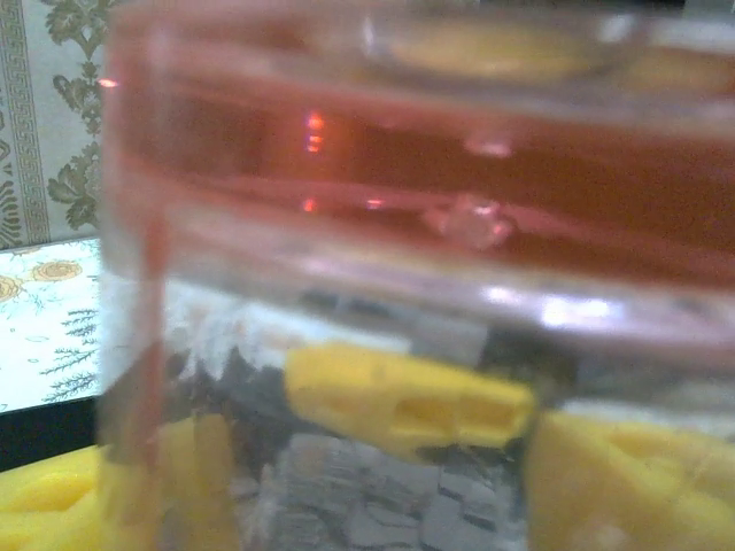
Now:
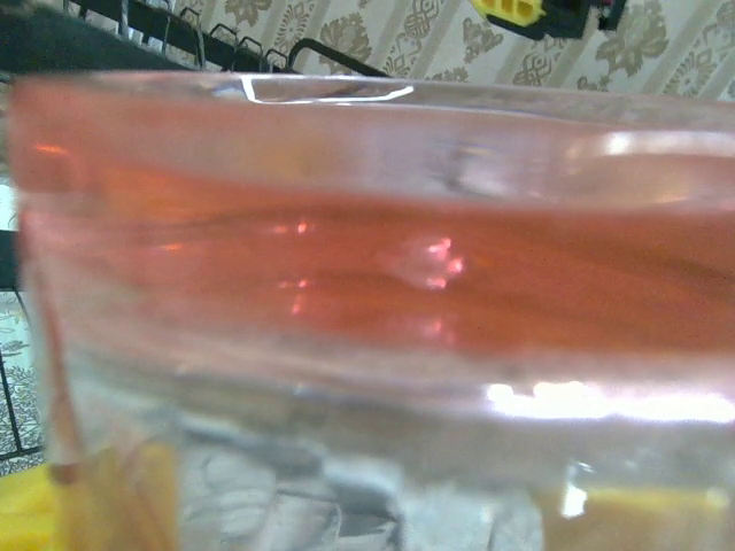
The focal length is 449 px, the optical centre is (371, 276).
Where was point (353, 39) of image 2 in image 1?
out of view
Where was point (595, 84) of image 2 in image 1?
out of view
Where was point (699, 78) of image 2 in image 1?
out of view
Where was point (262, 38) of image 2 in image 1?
out of view
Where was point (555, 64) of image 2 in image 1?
out of view
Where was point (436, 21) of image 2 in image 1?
out of view
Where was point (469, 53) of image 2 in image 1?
out of view
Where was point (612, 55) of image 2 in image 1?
out of view
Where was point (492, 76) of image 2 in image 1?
out of view
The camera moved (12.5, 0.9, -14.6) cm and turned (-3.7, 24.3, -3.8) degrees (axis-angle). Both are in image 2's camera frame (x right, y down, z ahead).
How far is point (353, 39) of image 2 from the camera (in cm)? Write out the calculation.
In image 1: out of view, so can't triangulate
Estimated depth ≈ 52.9 cm
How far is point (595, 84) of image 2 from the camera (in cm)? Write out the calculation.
In image 1: out of view, so can't triangulate
Estimated depth ≈ 47.4 cm
